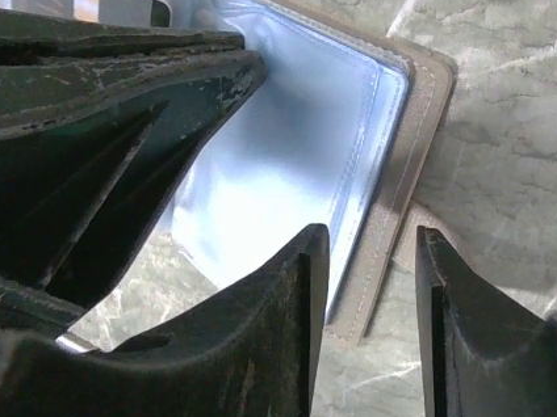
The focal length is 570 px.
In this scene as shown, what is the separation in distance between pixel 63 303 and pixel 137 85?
5.4 cm

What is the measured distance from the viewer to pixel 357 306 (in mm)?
192

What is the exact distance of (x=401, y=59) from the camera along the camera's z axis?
145 millimetres

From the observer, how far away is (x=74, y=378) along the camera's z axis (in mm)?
44

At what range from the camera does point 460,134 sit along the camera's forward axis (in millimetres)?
145

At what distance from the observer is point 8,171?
12.2cm

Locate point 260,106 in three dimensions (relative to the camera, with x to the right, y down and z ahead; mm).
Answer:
(-5, -32, 179)

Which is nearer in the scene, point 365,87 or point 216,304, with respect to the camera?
point 216,304

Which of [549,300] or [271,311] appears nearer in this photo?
[271,311]

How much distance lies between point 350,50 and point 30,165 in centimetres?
8.1

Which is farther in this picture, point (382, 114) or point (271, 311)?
point (382, 114)

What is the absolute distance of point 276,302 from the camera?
3.85 inches

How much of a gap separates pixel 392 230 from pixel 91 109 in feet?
0.30

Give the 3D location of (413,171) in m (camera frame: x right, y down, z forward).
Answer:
(0.038, -0.010, 0.157)

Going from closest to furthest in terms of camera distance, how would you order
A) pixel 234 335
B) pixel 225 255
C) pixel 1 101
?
pixel 234 335 < pixel 1 101 < pixel 225 255

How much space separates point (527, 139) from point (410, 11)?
4.4 cm

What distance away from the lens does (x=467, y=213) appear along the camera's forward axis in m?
0.15

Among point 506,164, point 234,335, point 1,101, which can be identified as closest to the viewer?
point 234,335

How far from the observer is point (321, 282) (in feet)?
0.47

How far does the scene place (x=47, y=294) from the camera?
14.2 cm

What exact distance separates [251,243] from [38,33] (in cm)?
10.1

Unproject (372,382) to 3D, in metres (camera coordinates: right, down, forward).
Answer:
(0.034, 0.062, 0.204)

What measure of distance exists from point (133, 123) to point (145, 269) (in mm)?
126
